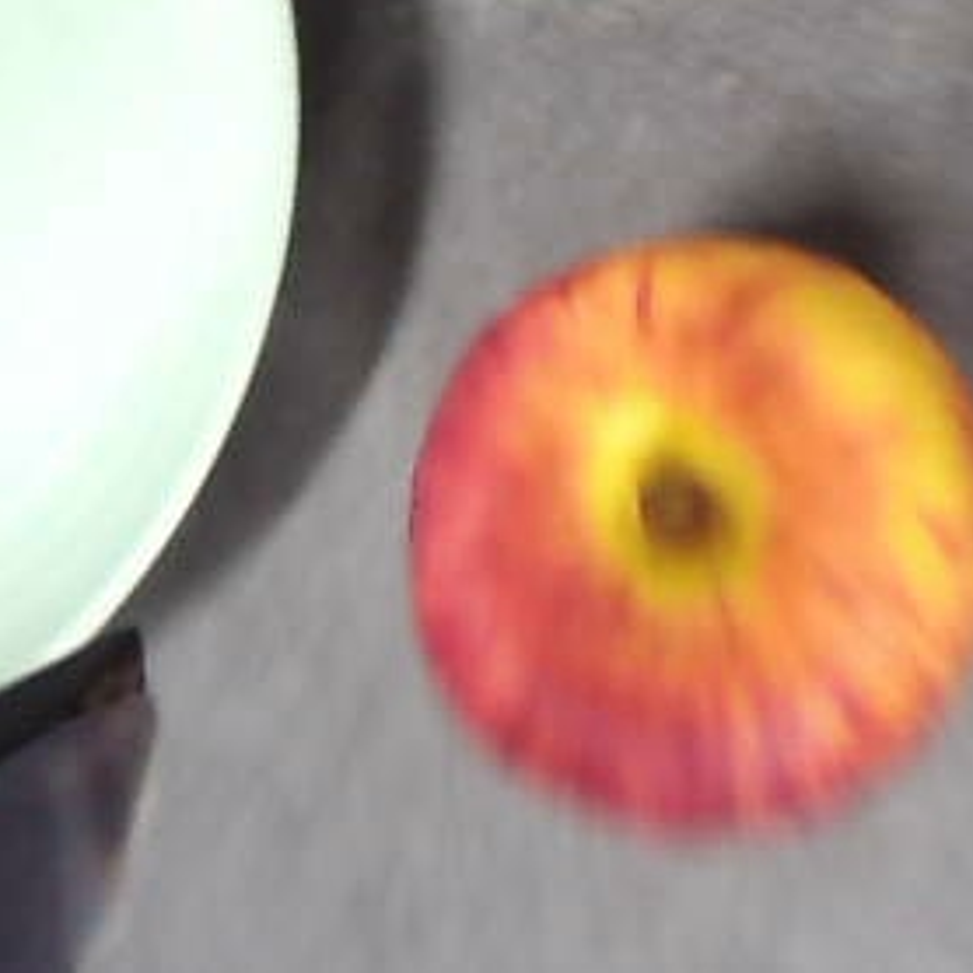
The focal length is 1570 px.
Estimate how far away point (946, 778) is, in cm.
22.8
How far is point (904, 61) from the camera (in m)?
0.234
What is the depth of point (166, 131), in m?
0.236
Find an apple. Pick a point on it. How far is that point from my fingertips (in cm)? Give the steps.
Where the fingertips would meet: pixel (691, 674), depth ≈ 13.4 cm
Apple: pixel (708, 523), depth ≈ 17.5 cm
Forward = object depth - fingertip depth = 17.5 - 13.4 = 4.1 cm
Right of the fingertips ≈ 0.2 cm
Down from the fingertips ≈ -0.9 cm
Total distance = √(forward² + right² + down²) = √(4.1² + 0.2² + (-0.9)²) = 4.2 cm
